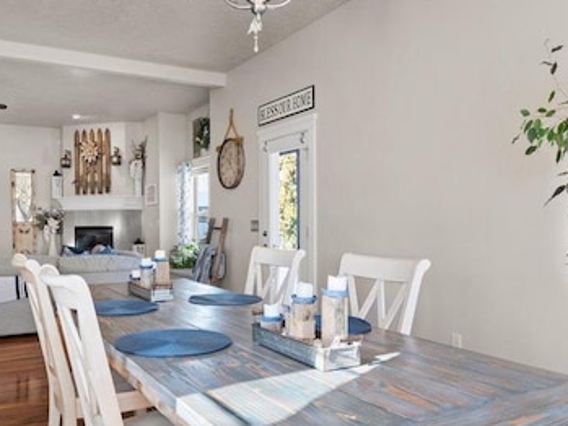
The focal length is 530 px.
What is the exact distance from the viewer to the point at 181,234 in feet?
25.7

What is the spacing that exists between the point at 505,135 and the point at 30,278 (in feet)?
8.15

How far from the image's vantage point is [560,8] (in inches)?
107

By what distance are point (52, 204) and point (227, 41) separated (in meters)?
5.59

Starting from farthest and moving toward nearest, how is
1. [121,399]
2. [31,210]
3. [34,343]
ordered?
[31,210] > [34,343] > [121,399]

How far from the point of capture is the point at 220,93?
6.16 m

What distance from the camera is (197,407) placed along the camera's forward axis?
111 centimetres

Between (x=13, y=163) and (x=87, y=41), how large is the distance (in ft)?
16.3

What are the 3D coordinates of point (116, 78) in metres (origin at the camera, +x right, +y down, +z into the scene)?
(-1.97, -1.57, 6.03)

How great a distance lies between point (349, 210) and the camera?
413cm

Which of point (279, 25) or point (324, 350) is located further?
point (279, 25)

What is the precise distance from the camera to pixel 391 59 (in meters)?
3.73

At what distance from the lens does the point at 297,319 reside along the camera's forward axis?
4.95 feet

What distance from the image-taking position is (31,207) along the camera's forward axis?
29.0 feet

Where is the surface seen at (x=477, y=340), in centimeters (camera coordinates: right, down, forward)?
(110, 73, 311)

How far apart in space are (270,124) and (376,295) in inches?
126

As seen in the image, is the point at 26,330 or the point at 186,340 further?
the point at 26,330

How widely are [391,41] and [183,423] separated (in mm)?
3182

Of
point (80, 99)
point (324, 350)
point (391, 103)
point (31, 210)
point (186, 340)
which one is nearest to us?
point (324, 350)

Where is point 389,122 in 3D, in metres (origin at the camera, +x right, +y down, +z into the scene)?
(0.73, -0.63, 3.74)

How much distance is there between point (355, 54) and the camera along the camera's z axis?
406 centimetres

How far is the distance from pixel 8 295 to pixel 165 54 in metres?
2.73

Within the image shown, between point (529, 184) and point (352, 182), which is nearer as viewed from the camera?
point (529, 184)
